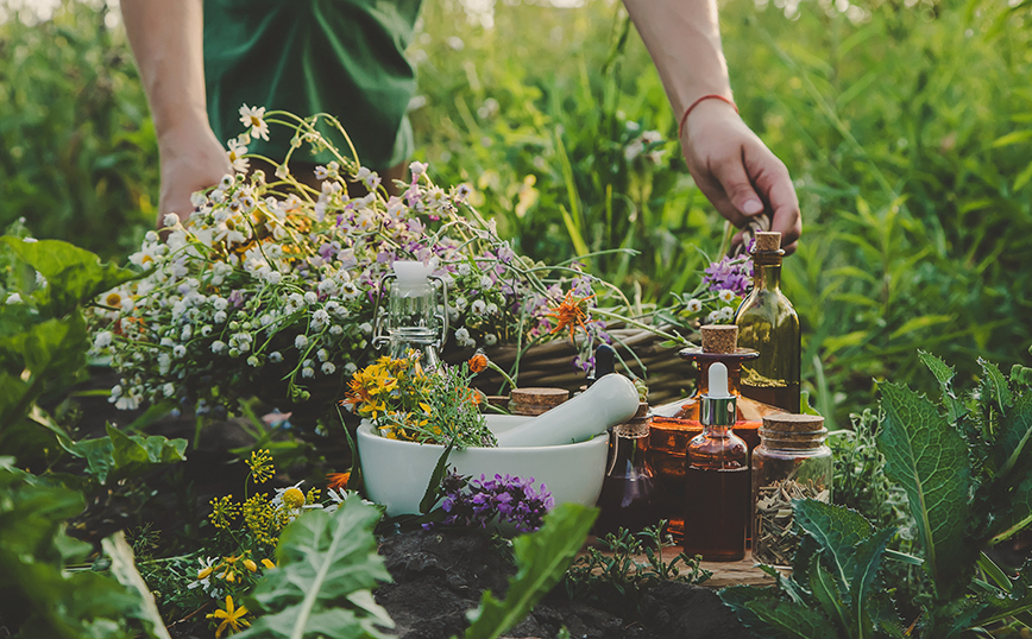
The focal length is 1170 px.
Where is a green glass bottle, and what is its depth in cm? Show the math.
Pixel: (771, 331)
Edge pixels: (763, 232), (773, 405)
Size in pixels = sqrt((773 - 763)^2 + (405 - 232)^2) = 173 px
True size ≈ 10.4 cm
Depth = focal length * true size / size in pixels = 1170 * 10.4 / 173 = 70.3 cm
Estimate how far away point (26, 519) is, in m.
0.493
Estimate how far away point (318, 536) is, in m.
0.520
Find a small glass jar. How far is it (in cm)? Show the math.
Pixel: (786, 481)
Edge pixels: (767, 563), (801, 415)
Size in pixels = sqrt((801 - 767)^2 + (563 - 415)^2) = 152 px
True size ≈ 8.1 cm
Depth = focal length * true size / size in pixels = 1170 * 8.1 / 152 = 62.3 cm
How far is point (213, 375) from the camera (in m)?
0.745
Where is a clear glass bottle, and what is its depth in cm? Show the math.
Pixel: (717, 479)
Edge pixels: (715, 560), (719, 362)
Size in pixels = sqrt((719 - 715)^2 + (560 - 362)^2) = 198 px
True size ≈ 10.6 cm
Depth = focal length * true size / size in pixels = 1170 * 10.6 / 198 = 62.6 cm
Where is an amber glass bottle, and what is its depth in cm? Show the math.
Pixel: (690, 424)
Edge pixels: (661, 514), (735, 327)
Size in pixels = sqrt((735 - 661)^2 + (514 - 327)^2) = 201 px
True size ≈ 11.6 cm
Depth = focal length * true size / size in pixels = 1170 * 11.6 / 201 = 67.5 cm
